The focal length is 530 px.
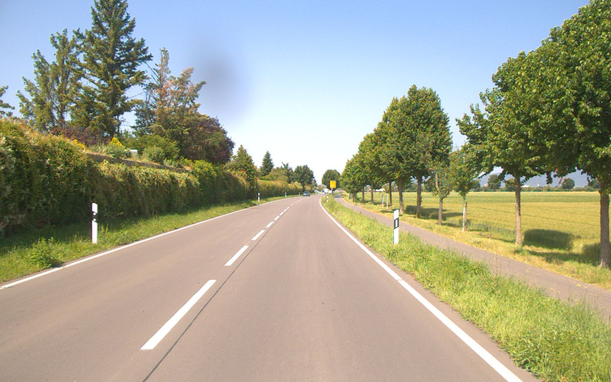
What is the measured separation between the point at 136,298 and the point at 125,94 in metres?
33.4

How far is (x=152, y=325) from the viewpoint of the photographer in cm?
600

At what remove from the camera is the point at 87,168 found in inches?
698

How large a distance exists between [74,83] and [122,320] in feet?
117

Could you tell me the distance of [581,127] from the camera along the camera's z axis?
49.3ft

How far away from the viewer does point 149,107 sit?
42426 millimetres

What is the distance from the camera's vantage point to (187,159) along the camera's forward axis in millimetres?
37321

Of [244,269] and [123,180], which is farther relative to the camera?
[123,180]

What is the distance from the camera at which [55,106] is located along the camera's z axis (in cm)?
4053

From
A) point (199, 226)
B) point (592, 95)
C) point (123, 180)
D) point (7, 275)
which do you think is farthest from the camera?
point (199, 226)

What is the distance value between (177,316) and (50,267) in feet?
17.7

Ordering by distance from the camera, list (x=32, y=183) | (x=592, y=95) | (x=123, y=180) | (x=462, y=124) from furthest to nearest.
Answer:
(x=462, y=124) → (x=123, y=180) → (x=592, y=95) → (x=32, y=183)

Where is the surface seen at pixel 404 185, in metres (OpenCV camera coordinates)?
(10.48, -0.56, 55.99)

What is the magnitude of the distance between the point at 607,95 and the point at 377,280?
393 inches

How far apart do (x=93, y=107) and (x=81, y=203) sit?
21290 mm

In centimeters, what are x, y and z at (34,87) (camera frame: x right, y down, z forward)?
(-2101, -761, 4140)

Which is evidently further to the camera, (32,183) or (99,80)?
(99,80)

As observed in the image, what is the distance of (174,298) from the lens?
7.57 m

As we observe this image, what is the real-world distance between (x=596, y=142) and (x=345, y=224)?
1172 centimetres

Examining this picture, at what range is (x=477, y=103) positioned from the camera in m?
24.7

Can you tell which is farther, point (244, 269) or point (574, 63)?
point (574, 63)

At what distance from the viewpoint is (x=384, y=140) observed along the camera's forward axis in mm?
55324

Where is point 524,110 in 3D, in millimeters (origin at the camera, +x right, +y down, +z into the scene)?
(6807, -2372, 16409)
